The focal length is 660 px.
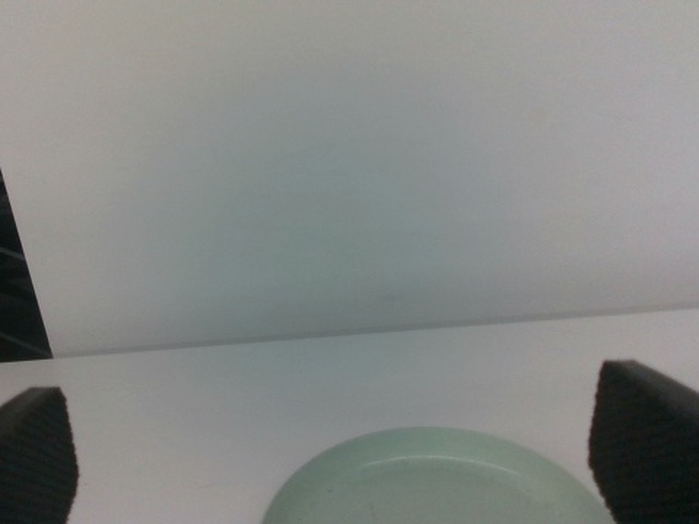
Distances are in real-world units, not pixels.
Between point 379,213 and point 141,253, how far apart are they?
8.76 inches

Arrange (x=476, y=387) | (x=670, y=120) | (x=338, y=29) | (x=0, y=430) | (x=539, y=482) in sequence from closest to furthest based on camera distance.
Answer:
1. (x=0, y=430)
2. (x=539, y=482)
3. (x=476, y=387)
4. (x=338, y=29)
5. (x=670, y=120)

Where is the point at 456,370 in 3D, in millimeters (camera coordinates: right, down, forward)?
(85, 87, 533)

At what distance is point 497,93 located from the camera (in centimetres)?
57.0

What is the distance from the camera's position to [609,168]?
60.2cm

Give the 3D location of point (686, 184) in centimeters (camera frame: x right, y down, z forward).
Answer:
(30.1, -7.0, 61.2)

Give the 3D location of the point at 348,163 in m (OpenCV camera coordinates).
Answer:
(-0.001, -0.087, 0.583)

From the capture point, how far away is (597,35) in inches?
21.97

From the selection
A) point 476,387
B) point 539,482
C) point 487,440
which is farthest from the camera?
point 476,387

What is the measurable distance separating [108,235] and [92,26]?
179mm

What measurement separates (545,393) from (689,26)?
0.33 metres

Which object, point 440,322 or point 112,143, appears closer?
point 112,143

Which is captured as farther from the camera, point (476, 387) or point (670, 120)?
point (670, 120)

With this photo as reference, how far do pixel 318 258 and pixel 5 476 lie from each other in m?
0.52

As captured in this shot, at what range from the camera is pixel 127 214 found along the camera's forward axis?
1.925 ft

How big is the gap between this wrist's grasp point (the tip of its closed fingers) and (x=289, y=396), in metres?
0.40

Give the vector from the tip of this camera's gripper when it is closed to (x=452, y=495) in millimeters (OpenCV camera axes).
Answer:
(63, 108, 273)

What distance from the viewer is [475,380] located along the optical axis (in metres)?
0.52

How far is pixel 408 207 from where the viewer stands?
0.60 metres

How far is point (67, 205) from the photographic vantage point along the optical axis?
0.58 meters

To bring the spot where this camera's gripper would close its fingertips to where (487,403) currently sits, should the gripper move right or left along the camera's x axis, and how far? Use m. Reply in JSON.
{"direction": "right", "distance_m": 0.103}

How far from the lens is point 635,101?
580 mm

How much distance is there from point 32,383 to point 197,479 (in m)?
0.22

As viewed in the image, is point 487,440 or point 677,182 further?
point 677,182

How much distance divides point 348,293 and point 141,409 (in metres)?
0.22

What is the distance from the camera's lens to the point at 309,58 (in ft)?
1.80

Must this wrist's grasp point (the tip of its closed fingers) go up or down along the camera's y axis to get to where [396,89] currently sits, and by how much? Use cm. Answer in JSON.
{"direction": "up", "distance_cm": 17.5}
